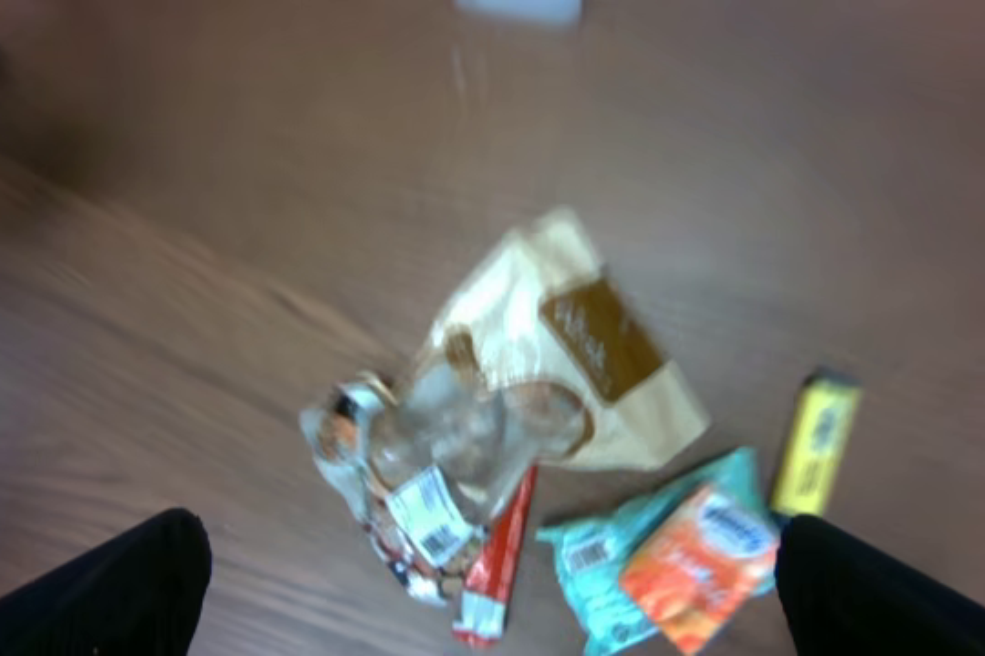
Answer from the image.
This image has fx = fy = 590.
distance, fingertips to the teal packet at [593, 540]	27 centimeters
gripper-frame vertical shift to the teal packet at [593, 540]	19 centimeters down
